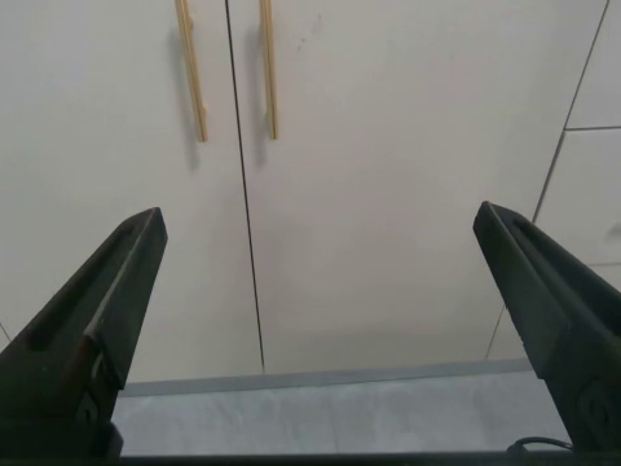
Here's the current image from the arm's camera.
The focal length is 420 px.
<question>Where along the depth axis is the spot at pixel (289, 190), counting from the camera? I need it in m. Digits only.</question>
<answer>0.54</answer>
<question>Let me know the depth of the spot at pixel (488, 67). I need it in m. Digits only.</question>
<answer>0.49</answer>
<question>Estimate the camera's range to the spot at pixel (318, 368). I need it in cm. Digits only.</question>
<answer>74</answer>
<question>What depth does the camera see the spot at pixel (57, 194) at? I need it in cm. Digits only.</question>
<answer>50</answer>
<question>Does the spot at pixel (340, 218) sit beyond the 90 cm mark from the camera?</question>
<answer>no</answer>
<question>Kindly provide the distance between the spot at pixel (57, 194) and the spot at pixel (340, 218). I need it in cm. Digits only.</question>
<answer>36</answer>
